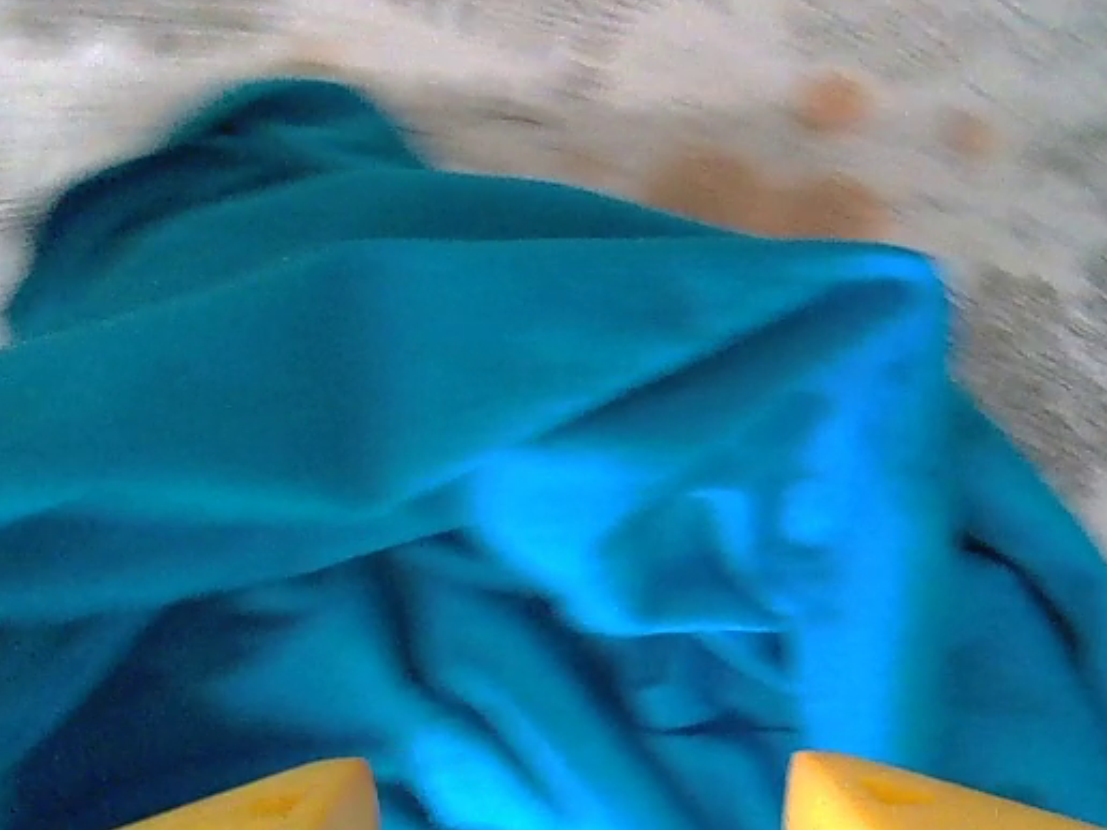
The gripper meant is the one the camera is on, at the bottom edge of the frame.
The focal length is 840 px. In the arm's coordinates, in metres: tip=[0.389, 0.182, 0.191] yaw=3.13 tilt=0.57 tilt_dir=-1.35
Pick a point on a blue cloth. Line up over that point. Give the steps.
Blue cloth: pixel (569, 505)
Spot straight below the gripper: (654, 661)
Offset right in the image ≈ -0.015 m
Offset up in the image ≈ 0.040 m
Image right, in the arm's axes = (cos(yaw), sin(yaw)) = (cos(3.13), sin(3.13)) = (-1.000, 0.012)
Image up, in the arm's axes = (-sin(yaw), cos(yaw)) = (-0.012, -1.000)
Move = offset right * image right + offset up * image up = -0.015 * (-1.000, 0.012) + 0.040 * (-0.012, -1.000) = (0.015, -0.040) m
New position = tip + move = (0.389, 0.182) + (0.015, -0.040) = (0.404, 0.142) m
Length of the move = sqrt(0.015^2 + (-0.040)^2) = 0.043 m
Lined up to begin with (within 0.02 m)? 0.043 >= 0.02, so no
